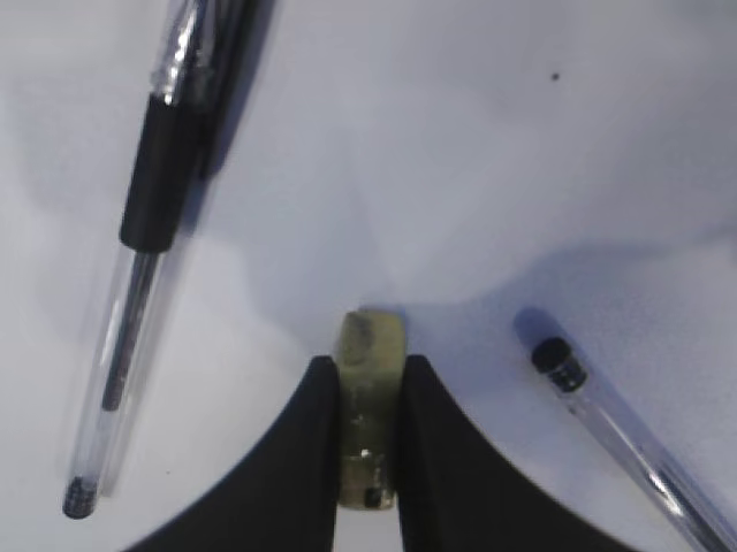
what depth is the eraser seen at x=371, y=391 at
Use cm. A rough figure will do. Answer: 10 centimeters
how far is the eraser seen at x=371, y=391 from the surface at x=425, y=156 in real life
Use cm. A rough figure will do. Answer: 4 centimeters
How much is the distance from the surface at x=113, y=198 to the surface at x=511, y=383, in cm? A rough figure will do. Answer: 9 centimeters
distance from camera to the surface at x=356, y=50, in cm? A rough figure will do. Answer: 10 centimeters
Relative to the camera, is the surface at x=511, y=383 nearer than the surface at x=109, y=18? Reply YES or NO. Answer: NO
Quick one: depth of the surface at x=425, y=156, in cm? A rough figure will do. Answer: 11 centimeters
